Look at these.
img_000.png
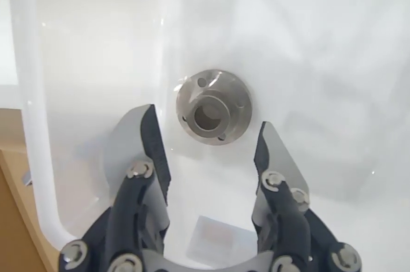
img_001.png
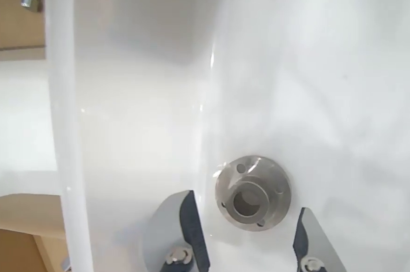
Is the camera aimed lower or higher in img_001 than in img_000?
Higher.
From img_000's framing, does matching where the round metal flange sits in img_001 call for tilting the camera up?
Yes.
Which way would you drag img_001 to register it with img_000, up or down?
Up.
